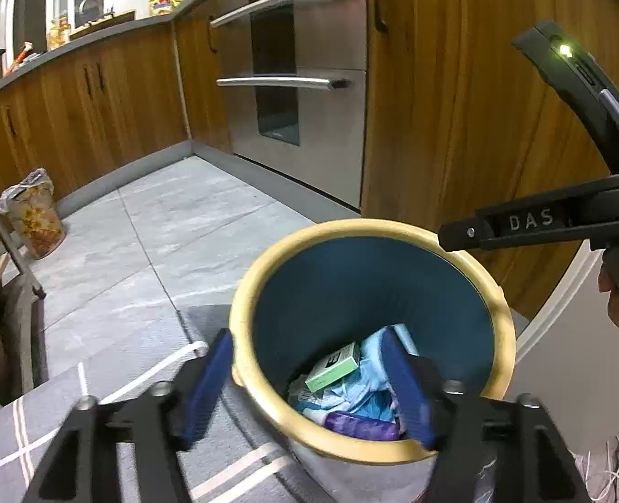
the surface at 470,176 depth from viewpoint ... 39 cm.
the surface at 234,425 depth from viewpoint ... 18 cm.
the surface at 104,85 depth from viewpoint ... 81 cm.
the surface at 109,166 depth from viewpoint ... 103 cm.
